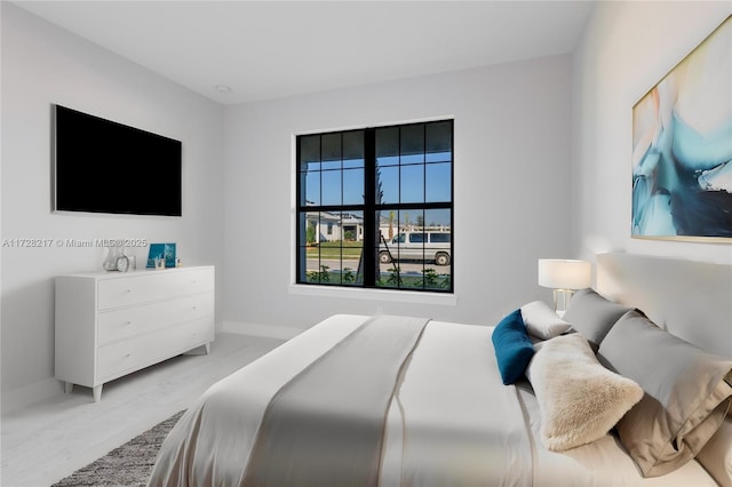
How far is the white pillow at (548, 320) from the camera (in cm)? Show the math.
Endpoints: (523, 305), (559, 335)
Real span ~ 23.4 cm
Span in the image = sqrt((559 - 523)**2 + (335 - 305)**2) = 47 px
Focal length ~ 370 px
Depth = focal length * real span / span in the image = 370 * 23.4 / 47 = 184.2 cm
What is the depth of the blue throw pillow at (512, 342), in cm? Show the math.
Endpoints: (506, 315), (521, 380)
Real span ~ 28.3 cm
Span in the image = sqrt((521 - 506)**2 + (380 - 315)**2) = 67 px
Depth = focal length * real span / span in the image = 370 * 28.3 / 67 = 156.3 cm
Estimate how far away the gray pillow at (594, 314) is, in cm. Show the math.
Endpoints: (628, 307), (593, 347)
Real span ~ 25.0 cm
Span in the image = sqrt((628 - 593)**2 + (347 - 307)**2) = 53 px
Depth = focal length * real span / span in the image = 370 * 25.0 / 53 = 174.5 cm
